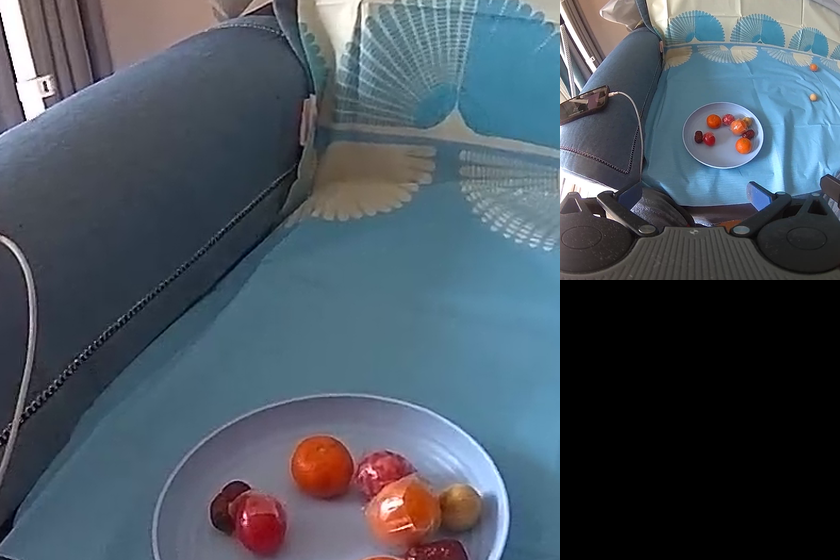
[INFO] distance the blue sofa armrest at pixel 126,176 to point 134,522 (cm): 27.9
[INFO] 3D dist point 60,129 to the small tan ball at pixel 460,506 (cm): 43.4
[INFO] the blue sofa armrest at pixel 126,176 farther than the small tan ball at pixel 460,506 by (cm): 20.8
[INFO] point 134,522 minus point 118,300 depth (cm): -13.8
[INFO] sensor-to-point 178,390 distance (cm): 55.7
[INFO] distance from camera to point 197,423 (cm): 52.9
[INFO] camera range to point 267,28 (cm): 87.3
